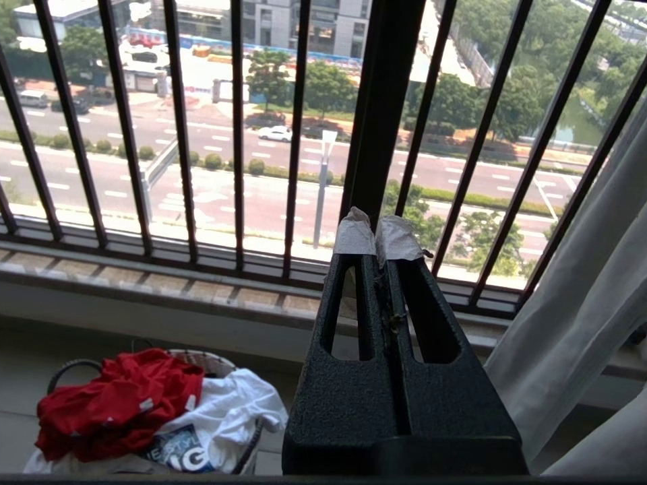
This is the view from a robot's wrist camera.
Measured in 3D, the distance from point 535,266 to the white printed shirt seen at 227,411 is 85 cm.
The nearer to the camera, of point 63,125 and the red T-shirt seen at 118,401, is the red T-shirt seen at 118,401.
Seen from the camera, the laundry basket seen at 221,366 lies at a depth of 94 cm.
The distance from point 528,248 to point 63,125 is 119 cm.
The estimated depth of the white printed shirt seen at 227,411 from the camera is 84 cm.
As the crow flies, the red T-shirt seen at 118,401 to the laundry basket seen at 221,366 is 21 cm.
